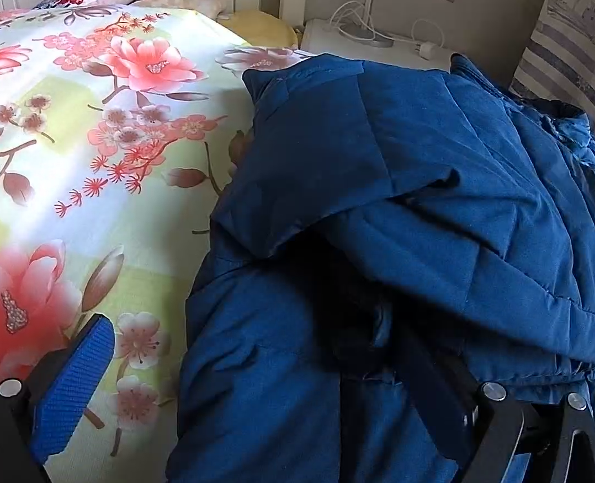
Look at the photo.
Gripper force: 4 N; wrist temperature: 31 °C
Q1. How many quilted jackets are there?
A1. There is one quilted jacket.

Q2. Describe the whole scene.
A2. A rumpled blue quilted jacket is spread over a pale sheet printed with pink and red flowers. Parts of a black gripper with a blue pad show along the bottom edge. In the background, white cables lie on a white surface near a striped item.

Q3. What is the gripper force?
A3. It is 4 N.

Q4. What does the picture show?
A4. A blue quilted jacket lies on a floral-patterned sheet, with black gripper fingers at the bottom of the view.

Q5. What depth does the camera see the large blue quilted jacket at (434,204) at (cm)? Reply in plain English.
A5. 10.2 centimetres.

